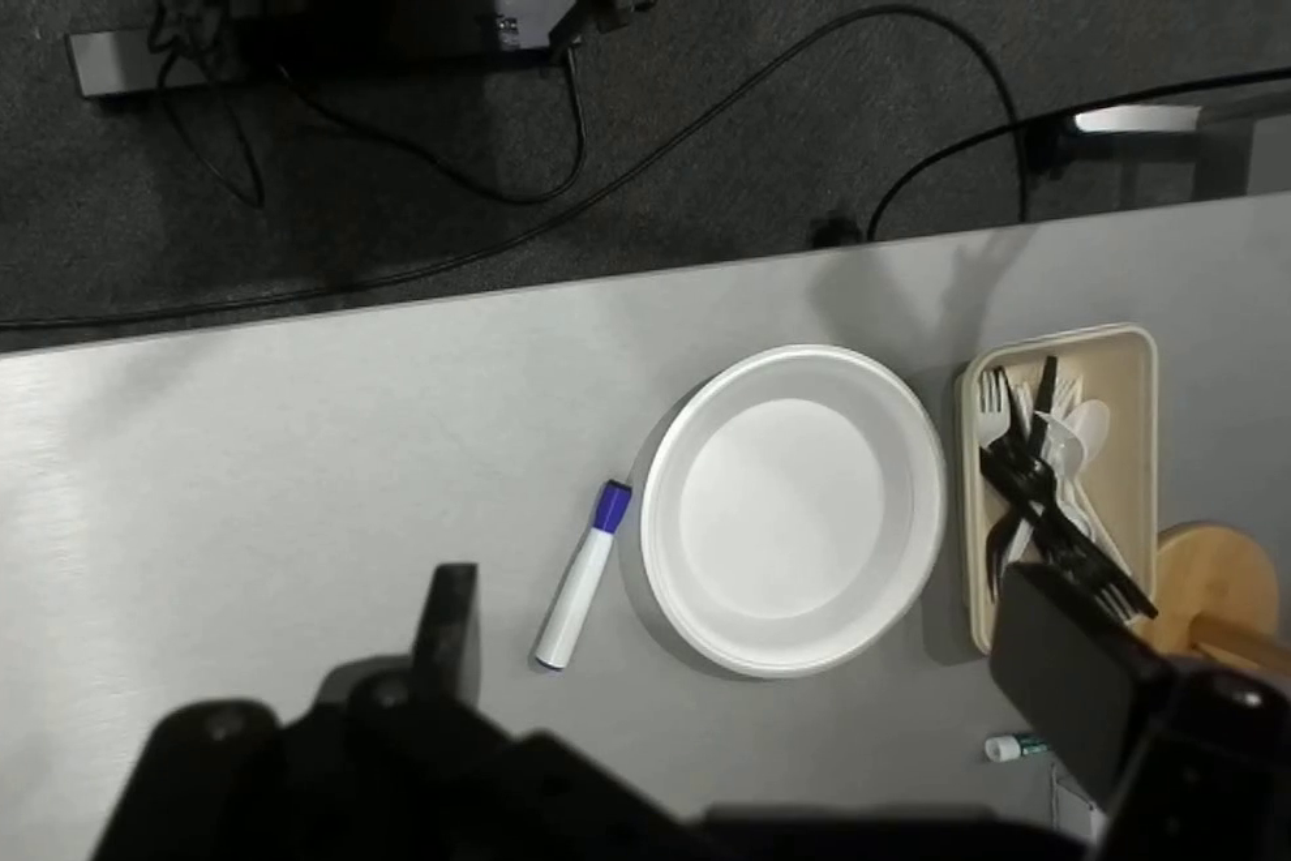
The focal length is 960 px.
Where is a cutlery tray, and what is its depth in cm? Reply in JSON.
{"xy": [1124, 425], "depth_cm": 68.2}
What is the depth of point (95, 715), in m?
0.574
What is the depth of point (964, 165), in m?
1.448
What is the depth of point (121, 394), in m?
0.548
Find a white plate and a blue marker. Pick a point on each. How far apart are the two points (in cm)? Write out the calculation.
White plate: pixel (792, 508), depth ≈ 66.3 cm
Blue marker: pixel (583, 574), depth ≈ 62.7 cm
Difference across the image ≈ 15.2 cm
Depth difference = 66.3 − 62.7 = 3.6 cm
Straight-line distance = √(difference across the image² + depth difference²) = √(15.2² + 3.6²) = 15.6 cm
